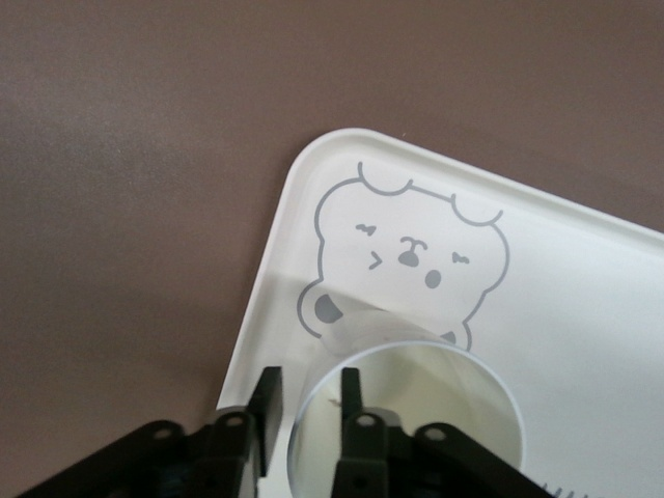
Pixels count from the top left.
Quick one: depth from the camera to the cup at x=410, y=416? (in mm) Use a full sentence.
The cup at x=410, y=416 has a depth from the camera of 198 mm.
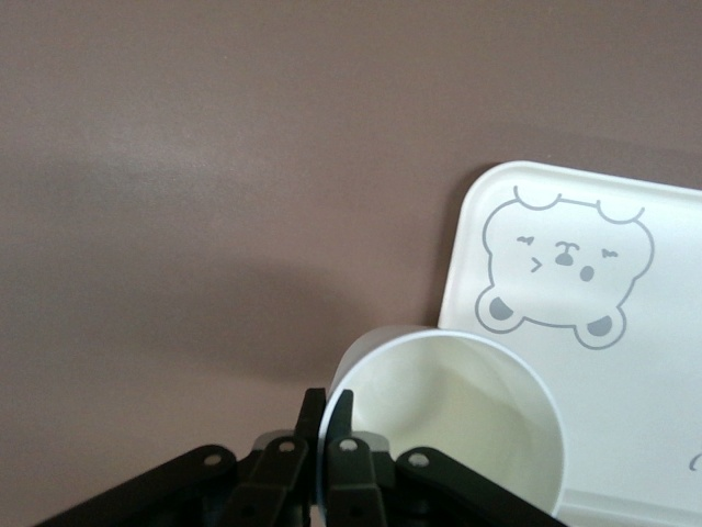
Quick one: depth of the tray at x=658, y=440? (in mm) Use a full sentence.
The tray at x=658, y=440 has a depth from the camera of 270 mm.
